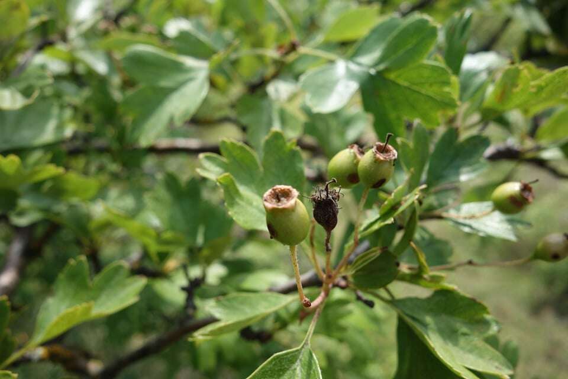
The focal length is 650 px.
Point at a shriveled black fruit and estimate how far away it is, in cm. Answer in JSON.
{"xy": [326, 208], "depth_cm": 11.1}
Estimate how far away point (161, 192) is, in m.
0.173
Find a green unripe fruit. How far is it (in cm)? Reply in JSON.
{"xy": [286, 215], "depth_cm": 10.7}
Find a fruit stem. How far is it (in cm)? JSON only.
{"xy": [355, 234], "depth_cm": 11.9}
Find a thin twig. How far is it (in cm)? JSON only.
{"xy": [481, 265], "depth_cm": 13.5}
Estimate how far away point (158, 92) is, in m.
0.169
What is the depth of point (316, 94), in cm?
14.5
